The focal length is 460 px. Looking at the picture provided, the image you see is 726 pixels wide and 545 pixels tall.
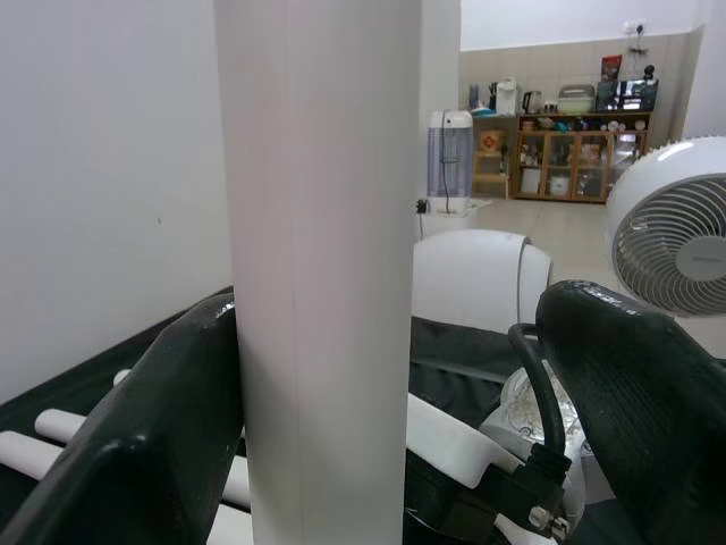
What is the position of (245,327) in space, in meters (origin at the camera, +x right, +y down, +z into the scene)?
(-0.020, 0.009, 0.075)

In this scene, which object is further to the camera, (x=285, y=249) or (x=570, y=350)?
(x=570, y=350)

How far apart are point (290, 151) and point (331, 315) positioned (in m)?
0.025

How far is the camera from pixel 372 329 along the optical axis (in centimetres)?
7.4

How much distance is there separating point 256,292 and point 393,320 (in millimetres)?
23

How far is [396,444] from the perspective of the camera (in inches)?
3.30

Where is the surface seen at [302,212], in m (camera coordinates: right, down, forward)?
(-0.010, -0.009, 0.068)

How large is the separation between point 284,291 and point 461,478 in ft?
0.352

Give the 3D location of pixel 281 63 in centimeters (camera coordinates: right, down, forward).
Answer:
(-1.2, -2.9, 6.4)

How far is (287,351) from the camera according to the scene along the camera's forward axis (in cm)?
7.2

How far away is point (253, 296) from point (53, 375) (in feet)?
2.060

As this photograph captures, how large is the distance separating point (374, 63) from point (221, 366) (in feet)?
0.168

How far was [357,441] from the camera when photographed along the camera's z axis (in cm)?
7.7

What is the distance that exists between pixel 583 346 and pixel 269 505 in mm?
65

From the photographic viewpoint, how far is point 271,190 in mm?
68

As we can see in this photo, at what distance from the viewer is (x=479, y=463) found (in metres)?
0.148

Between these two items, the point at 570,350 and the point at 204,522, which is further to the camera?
the point at 570,350

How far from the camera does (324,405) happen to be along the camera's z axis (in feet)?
0.243

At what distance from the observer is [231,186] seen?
7.4 centimetres

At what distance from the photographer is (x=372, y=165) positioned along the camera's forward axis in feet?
0.223
